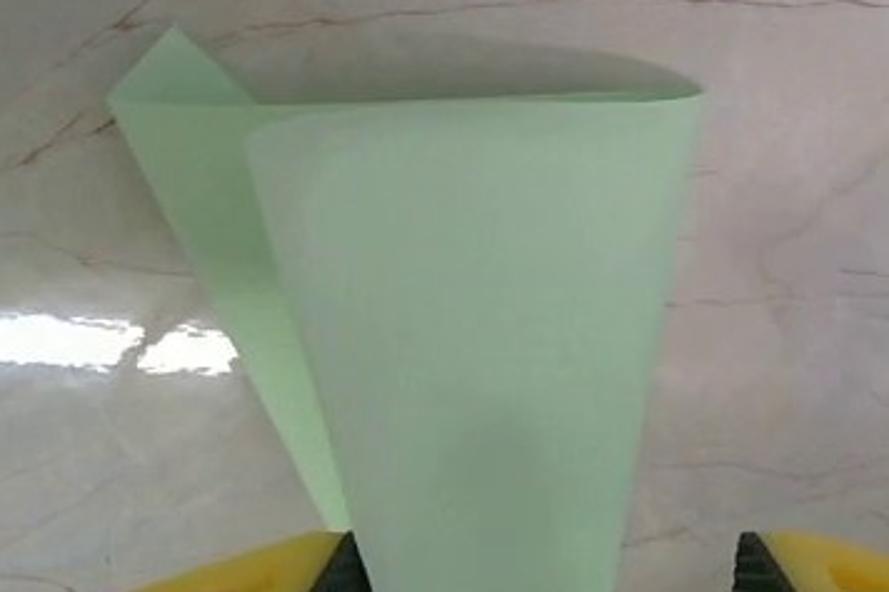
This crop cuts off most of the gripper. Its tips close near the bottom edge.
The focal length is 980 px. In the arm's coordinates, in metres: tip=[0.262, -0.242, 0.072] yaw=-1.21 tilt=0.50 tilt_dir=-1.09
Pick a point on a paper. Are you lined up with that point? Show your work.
Paper: pixel (470, 251)
Going straight down, the gripper lands at: (359, 330)
Offset right in the picture ≈ 0.017 m
Offset up in the picture ≈ 0.009 m
Picture right, in the arm's axes = (cos(yaw), sin(yaw)) = (cos(-1.21), sin(-1.21)) = (0.353, -0.936)
Picture up, in the arm's axes = (-sin(yaw), cos(yaw)) = (0.936, 0.353)
Move = offset right × picture right + offset up × picture up = 0.017 × (0.353, -0.936) + 0.009 × (0.936, 0.353) = (0.014, -0.013) m
Target = tip + move = (0.262, -0.242) + (0.014, -0.013) = (0.276, -0.255) m
Length of the move = √(0.014² + (-0.013)²) = 0.019 m
Lined up (within 0.02 m)? 0.019 < 0.02, so yes
